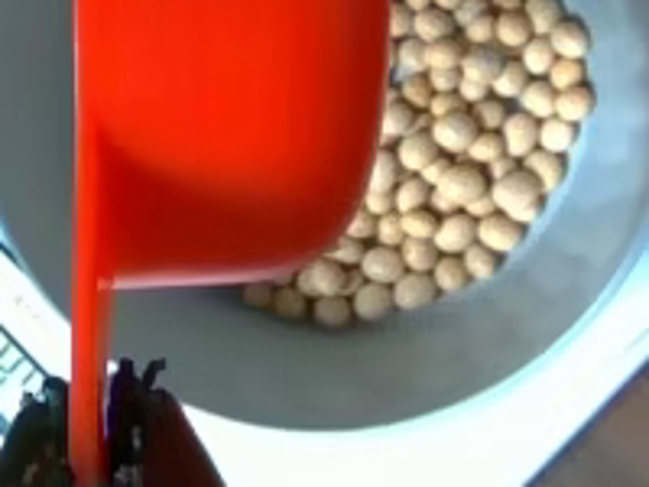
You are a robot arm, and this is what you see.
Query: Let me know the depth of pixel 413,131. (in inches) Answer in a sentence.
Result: The camera sees pixel 413,131 at a depth of 8.2in.
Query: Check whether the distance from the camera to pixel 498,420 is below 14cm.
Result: no
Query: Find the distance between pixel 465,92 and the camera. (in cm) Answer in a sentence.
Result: The z-distance from the camera to pixel 465,92 is 20.9cm.
